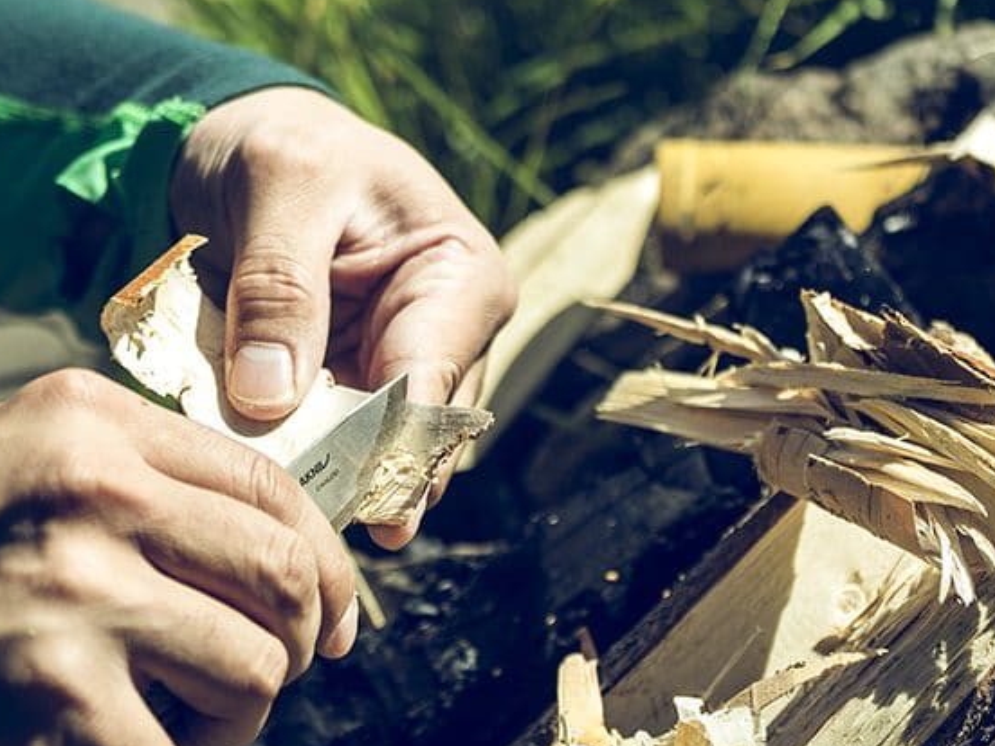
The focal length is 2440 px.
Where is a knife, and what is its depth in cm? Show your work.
Position in the image: (350, 453)
Edge pixels: (318, 507), (402, 375)
Apparent size = √((402 − 318)² + (507 − 375)²) = 156 px
Actual size ≈ 4.2 cm
Depth = focal length × actual size ÷ apparent size = 2440 × 4.2 ÷ 156 = 65.7 cm
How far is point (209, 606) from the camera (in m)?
0.589
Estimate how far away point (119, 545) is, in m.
0.586
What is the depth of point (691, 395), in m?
0.727
